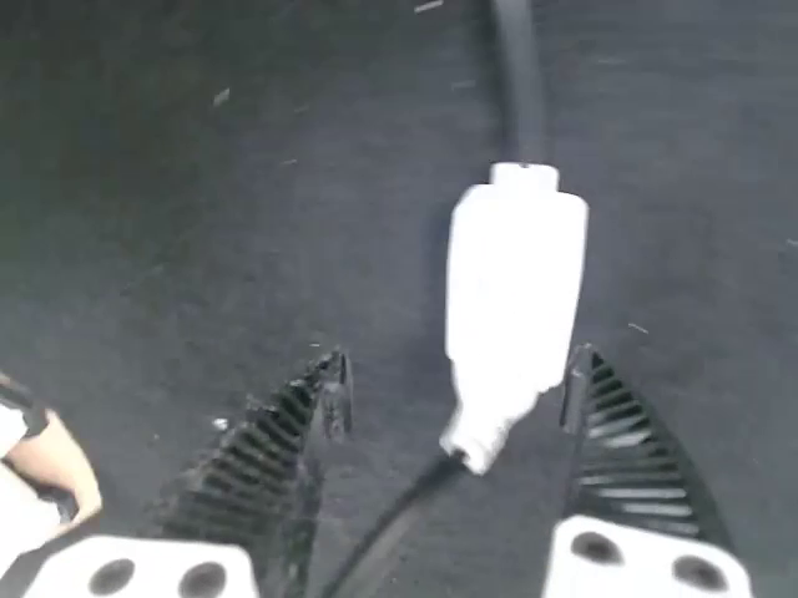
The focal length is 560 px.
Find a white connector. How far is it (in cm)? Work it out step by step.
Position in the image: (511, 313)
Opposite edges: (445, 313), (573, 326)
Size in the image = sqrt((573 - 445)^2 + (326 - 313)^2) = 129 px
Physical size: about 3.4 cm
Depth = focal length * physical size / size in the image = 560 * 3.4 / 129 = 14.8 cm
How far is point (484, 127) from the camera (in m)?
0.144
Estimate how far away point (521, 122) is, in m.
0.143
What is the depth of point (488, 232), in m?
0.141
